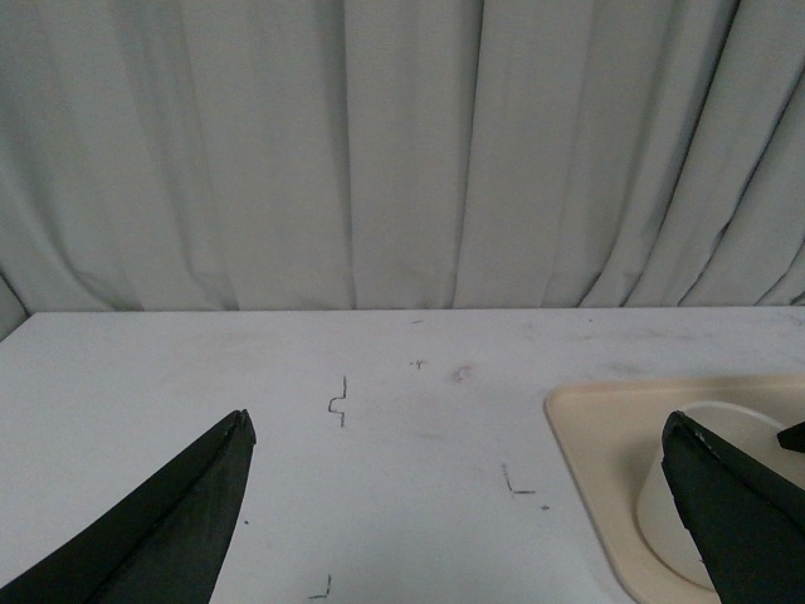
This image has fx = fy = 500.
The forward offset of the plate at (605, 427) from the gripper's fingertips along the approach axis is 26 cm.
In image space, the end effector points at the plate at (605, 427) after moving down.
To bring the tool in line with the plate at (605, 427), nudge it right.
